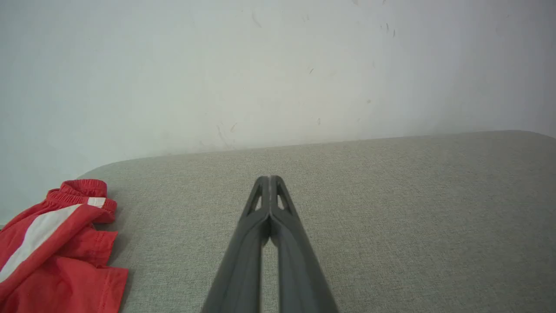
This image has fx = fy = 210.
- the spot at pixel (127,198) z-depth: 33.7 cm.
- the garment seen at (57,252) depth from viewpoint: 20.3 cm.
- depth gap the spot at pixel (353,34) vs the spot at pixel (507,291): 23.4 cm.
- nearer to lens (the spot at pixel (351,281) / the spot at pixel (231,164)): The spot at pixel (351,281).
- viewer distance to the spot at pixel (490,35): 41.8 cm.
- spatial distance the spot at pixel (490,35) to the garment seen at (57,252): 77.9 cm.
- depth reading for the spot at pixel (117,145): 49.9 cm.
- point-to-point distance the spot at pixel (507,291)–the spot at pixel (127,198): 47.8 cm.
